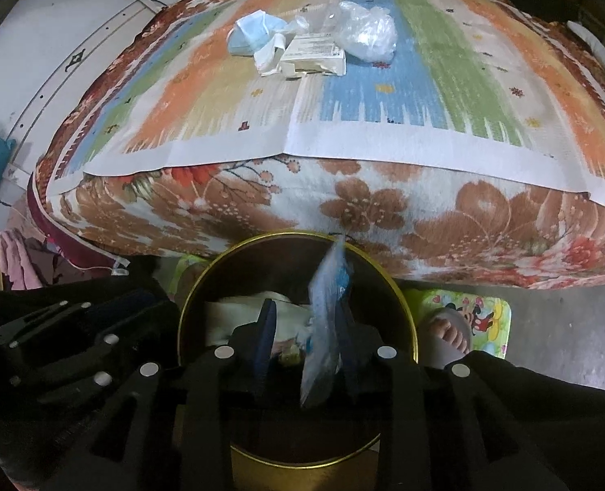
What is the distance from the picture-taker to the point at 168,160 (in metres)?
0.258

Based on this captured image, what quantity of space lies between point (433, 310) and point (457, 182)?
304mm

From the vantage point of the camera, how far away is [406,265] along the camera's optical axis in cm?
36.6

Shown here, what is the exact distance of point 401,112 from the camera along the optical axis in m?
0.198

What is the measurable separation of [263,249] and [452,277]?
0.351m

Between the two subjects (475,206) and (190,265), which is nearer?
(475,206)

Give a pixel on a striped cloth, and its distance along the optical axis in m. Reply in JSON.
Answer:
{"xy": [233, 98], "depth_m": 0.264}

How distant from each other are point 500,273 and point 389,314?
11.02 inches

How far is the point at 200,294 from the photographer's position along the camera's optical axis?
26.4 centimetres

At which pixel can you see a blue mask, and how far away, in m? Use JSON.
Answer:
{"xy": [250, 33], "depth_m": 0.266}

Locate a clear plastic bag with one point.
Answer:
[367, 35]

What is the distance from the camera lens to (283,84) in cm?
24.9

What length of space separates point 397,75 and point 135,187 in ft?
1.217

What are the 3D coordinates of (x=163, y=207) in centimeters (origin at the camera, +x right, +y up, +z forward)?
(-19.8, 5.4, 31.4)

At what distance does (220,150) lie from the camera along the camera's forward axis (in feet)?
0.790

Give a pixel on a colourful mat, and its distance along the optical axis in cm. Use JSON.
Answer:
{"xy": [481, 310], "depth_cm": 39.2}

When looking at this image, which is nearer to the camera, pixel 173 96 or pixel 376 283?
pixel 376 283

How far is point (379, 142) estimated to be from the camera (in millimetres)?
198

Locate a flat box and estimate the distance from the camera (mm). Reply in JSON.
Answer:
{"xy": [312, 55], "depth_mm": 219}

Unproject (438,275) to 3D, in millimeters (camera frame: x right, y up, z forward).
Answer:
(243, -54, 398)

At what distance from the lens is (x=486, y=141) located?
17.4 cm

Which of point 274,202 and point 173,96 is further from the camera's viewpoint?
point 173,96
